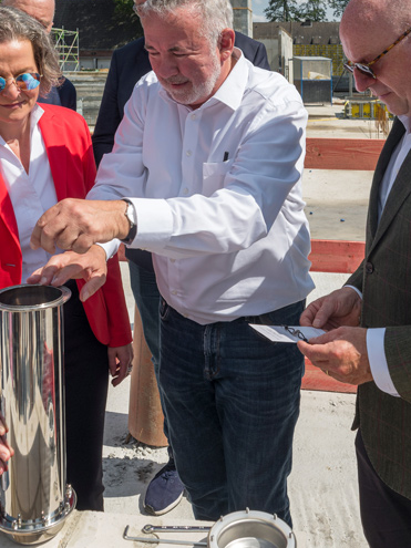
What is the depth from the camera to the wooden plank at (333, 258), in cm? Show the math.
Edge pixels: (309, 254), (364, 257)
Actual span across the line of sight ≈ 35.9 cm
Apparent span = √((364 − 309)² + (257 − 254)²) = 55 px
Focal length ≈ 710 px
Distance = focal length × actual span ÷ apparent span = 710 × 35.9 ÷ 55 = 463.4 cm
